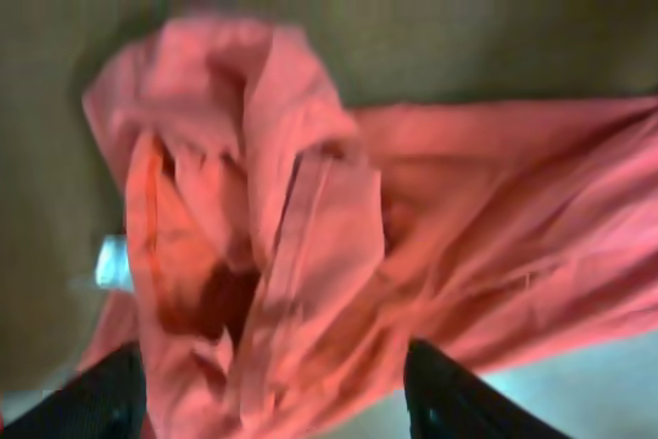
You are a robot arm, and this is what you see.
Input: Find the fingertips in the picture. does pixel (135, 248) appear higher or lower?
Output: Pixel (135, 248) is higher in the picture.
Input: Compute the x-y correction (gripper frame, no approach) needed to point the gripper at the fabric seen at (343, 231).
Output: It's 40 millimeters right and 42 millimeters down.
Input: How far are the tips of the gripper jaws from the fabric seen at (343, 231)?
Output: Around 158 millimeters, I'd say.
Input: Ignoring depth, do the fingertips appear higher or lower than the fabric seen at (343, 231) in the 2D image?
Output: In the 2D image, the fingertips appear lower than the fabric seen at (343, 231).
